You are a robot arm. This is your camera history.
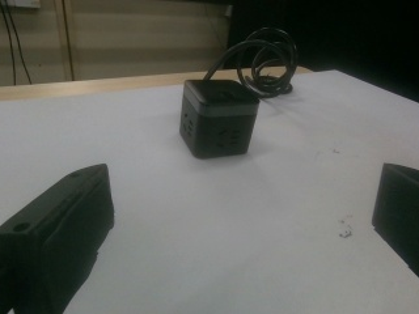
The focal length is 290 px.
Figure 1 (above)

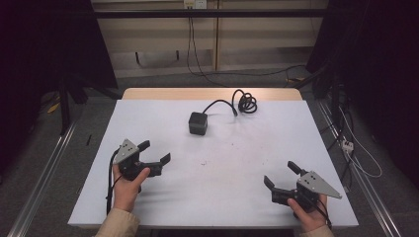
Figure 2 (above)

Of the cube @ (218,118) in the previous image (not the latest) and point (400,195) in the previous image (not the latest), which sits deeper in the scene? The cube @ (218,118) in the previous image (not the latest) is more distant.
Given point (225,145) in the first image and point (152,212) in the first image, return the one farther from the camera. Point (225,145) in the first image is deeper.
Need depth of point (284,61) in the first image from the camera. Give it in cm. Roughly 37.1 centimeters from the viewpoint.
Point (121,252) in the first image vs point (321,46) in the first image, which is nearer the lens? Going with point (121,252) in the first image.
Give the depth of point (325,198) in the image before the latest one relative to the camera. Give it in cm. Around 24.8 centimeters.
